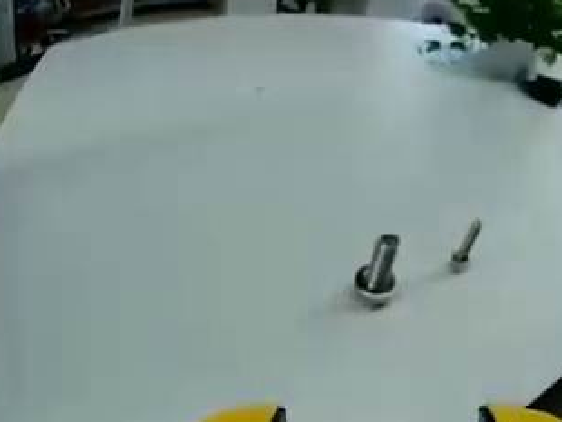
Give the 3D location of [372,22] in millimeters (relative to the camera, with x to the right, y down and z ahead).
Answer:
(268, -625, 1137)

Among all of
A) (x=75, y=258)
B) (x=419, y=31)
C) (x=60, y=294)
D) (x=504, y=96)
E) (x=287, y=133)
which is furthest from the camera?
(x=419, y=31)

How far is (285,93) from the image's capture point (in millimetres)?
629

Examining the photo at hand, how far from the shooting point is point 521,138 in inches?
23.15

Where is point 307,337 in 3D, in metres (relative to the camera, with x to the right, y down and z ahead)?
(0.018, 0.099, 0.290)

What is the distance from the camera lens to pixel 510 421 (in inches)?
3.05

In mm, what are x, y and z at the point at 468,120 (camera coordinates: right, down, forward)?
(327, -169, 617)

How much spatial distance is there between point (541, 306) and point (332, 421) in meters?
0.240

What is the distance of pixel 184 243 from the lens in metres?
0.363

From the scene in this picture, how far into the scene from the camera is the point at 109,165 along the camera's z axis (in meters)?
0.458

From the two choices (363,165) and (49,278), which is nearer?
(49,278)

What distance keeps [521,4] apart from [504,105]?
299mm

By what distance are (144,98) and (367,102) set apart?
1.238 ft

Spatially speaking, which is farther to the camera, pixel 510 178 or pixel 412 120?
pixel 412 120

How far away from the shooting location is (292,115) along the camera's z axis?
1.863 ft

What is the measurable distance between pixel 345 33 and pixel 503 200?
73.0cm

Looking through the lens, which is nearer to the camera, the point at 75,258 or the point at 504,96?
the point at 75,258

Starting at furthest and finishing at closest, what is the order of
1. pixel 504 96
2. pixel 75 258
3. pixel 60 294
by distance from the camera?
pixel 504 96 → pixel 75 258 → pixel 60 294

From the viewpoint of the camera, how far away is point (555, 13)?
0.677 metres

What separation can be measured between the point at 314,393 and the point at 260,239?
0.527 ft

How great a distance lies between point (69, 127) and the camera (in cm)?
53.6

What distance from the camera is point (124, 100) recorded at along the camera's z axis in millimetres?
600

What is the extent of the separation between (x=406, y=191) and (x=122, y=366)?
356 mm
